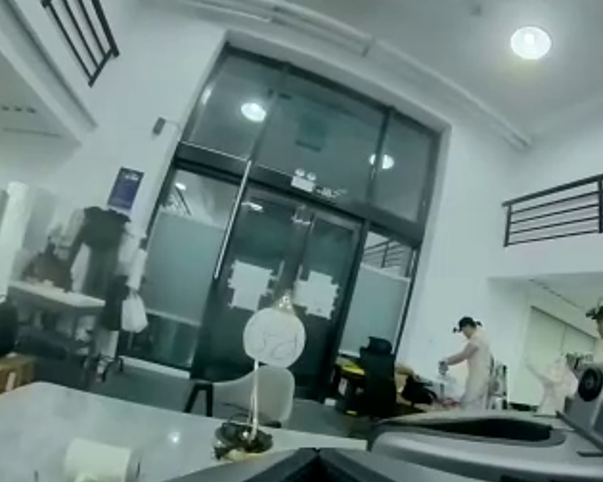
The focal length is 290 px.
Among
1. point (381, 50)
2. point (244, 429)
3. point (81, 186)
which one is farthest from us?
point (381, 50)

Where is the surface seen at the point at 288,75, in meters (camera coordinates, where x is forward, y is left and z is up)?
(4.009, 0.196, 2.353)

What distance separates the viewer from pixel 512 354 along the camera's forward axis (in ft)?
11.933

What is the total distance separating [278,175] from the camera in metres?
3.623

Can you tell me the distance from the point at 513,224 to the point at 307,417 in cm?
400.3

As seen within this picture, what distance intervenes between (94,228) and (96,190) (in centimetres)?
59.4

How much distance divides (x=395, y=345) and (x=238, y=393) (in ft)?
9.365

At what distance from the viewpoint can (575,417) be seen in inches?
3.92

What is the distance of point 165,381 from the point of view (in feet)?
8.765

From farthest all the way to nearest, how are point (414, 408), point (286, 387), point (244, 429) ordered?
point (414, 408) > point (286, 387) > point (244, 429)

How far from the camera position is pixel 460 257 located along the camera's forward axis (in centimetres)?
373.7

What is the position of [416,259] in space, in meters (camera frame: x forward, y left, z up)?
(3.940, -1.617, -0.218)

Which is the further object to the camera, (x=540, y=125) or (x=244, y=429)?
(x=540, y=125)

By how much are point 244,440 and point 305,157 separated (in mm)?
3620

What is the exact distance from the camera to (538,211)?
345.7 centimetres

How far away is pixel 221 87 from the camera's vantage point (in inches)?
147.89

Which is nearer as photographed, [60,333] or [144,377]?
[60,333]

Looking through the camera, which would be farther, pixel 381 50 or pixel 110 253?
pixel 381 50

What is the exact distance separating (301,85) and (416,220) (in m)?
2.497

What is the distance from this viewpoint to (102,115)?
9.850 ft

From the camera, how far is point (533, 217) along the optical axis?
352.0 centimetres

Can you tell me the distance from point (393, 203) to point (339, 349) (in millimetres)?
2130

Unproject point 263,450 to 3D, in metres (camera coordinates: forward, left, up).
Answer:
(0.528, 0.090, -0.457)
